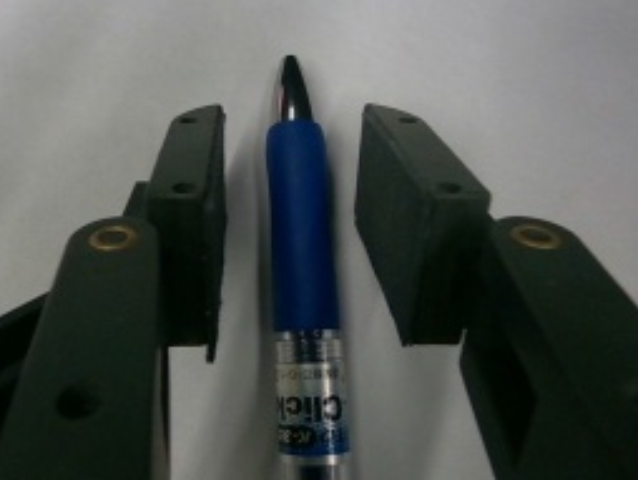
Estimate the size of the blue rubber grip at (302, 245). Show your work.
Physical span ≈ 3.8 cm
Endpoints: (297, 121), (306, 327)
Span in pixels = √((306 − 297)² + (327 − 121)²) = 206 px
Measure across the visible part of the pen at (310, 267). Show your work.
Physical span ≈ 1.1 cm
Endpoints: (272, 269), (332, 266)
Span in pixels = √((332 − 272)² + (269 − 266)²) = 60 px
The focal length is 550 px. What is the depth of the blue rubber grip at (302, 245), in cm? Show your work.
Distance from the camera = focal length × physical span ÷ span in pixels = 550 × 3.8 ÷ 206 = 10.1 cm
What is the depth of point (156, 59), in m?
0.117
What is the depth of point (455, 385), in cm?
9.8
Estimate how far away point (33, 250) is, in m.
0.105
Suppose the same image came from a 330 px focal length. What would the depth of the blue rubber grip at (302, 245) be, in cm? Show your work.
Distance from the camera = focal length × physical span ÷ span in pixels = 330 × 3.8 ÷ 206 = 6.1 cm
